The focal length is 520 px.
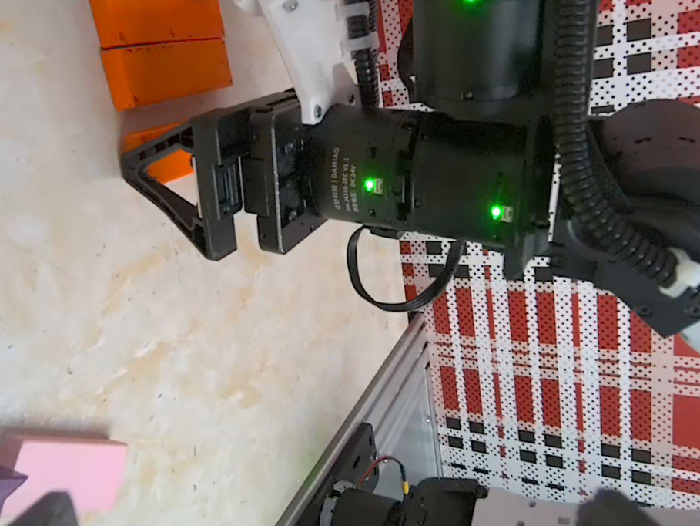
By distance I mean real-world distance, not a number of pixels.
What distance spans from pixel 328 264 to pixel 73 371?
0.869 feet

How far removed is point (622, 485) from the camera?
686mm

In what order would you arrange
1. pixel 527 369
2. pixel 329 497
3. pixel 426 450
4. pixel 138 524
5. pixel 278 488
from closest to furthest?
pixel 138 524 < pixel 278 488 < pixel 329 497 < pixel 527 369 < pixel 426 450

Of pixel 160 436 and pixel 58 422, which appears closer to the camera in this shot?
pixel 58 422

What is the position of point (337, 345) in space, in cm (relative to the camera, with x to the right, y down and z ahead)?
(-1.3, 7.2, 50.7)

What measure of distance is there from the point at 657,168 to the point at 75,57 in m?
0.262

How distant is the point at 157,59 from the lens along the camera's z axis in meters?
0.276

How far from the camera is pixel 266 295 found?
1.307ft

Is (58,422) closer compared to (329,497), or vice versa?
(58,422)

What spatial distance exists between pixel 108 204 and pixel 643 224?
9.65 inches

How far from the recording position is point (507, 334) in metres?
0.679

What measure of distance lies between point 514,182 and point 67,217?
20.8cm

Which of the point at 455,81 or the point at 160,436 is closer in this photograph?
the point at 455,81

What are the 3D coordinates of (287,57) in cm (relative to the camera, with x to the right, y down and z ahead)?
(-3.0, -9.3, 24.4)

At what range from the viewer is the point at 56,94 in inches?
9.35

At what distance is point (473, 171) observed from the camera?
0.223 metres

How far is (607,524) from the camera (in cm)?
9.0

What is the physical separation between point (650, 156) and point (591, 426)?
0.558 metres

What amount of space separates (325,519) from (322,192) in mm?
308

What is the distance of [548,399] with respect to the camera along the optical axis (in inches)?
27.11

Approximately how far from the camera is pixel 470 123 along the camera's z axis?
0.224 metres

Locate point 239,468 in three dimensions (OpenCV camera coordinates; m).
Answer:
(-0.080, 0.135, 0.376)

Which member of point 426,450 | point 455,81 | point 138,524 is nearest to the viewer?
point 455,81
